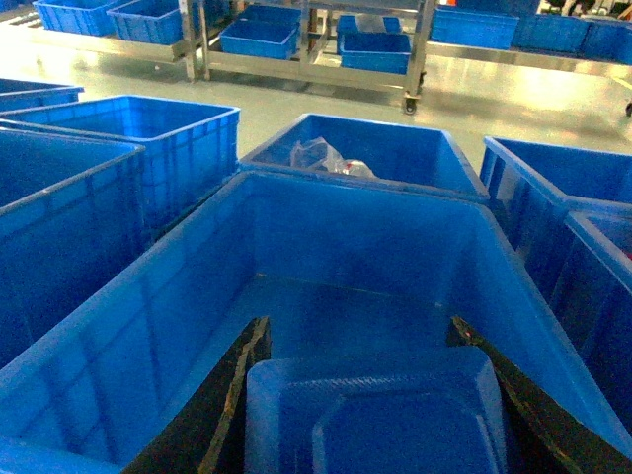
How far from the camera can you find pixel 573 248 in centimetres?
47.9

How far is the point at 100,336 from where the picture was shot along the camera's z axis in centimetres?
25.7

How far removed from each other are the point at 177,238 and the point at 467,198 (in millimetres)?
364

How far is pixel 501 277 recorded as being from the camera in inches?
14.92

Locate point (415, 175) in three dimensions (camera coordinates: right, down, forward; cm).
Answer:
(21.8, -17.2, 96.1)

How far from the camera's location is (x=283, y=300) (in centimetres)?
54.4

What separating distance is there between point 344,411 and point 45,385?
22.6 centimetres

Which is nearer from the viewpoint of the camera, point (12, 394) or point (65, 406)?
point (12, 394)

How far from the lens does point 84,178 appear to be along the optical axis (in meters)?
0.470

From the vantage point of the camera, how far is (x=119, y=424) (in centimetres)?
29.3

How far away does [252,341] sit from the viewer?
0.276 feet

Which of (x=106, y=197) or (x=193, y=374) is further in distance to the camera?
(x=106, y=197)

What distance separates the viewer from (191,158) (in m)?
0.775

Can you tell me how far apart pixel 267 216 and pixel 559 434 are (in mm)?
512

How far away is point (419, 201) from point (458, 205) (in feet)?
0.164

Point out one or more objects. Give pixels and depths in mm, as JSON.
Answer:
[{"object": "blue bin", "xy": [119, 327], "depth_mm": 278}]

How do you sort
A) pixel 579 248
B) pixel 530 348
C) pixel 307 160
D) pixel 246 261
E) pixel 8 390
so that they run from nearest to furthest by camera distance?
pixel 8 390
pixel 530 348
pixel 579 248
pixel 246 261
pixel 307 160

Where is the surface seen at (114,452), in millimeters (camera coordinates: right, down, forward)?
(-156, 153, 291)
